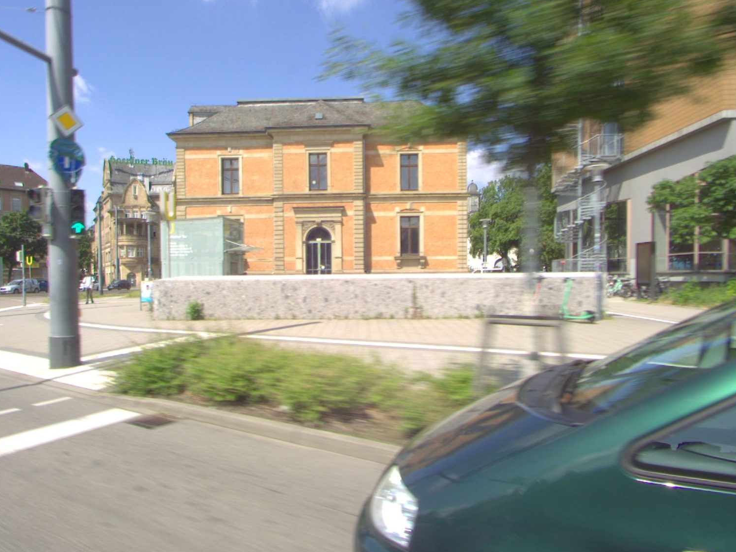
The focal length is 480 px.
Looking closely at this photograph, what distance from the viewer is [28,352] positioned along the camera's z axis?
9937 mm

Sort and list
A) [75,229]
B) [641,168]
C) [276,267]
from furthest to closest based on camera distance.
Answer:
1. [276,267]
2. [641,168]
3. [75,229]

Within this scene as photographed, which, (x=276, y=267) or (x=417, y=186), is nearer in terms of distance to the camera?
(x=276, y=267)

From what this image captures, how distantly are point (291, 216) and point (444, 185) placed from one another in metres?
10.5

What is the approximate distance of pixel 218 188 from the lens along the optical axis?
32896mm

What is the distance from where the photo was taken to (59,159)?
8.29m

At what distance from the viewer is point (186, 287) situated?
52.2 ft

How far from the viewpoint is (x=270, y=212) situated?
32.9m

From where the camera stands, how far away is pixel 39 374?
7.78m

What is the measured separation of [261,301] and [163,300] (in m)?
3.54

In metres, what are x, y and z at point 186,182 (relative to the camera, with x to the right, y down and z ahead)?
(-12.69, -6.30, 32.90)

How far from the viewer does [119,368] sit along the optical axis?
655 cm

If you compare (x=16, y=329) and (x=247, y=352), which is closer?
(x=247, y=352)

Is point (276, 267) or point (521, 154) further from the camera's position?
point (276, 267)

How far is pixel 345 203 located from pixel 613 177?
16.6 meters

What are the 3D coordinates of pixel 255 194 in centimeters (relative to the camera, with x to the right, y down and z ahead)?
(-780, -541, 3287)

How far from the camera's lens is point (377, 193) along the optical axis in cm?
3300

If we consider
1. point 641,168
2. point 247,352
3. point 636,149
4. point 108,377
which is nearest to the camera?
point 636,149

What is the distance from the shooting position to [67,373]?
780cm

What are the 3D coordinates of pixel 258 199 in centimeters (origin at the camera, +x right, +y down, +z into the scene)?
(-757, -508, 3275)

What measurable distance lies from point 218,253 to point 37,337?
466 inches

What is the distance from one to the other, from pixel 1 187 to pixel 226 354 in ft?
290

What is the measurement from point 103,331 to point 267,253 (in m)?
20.0
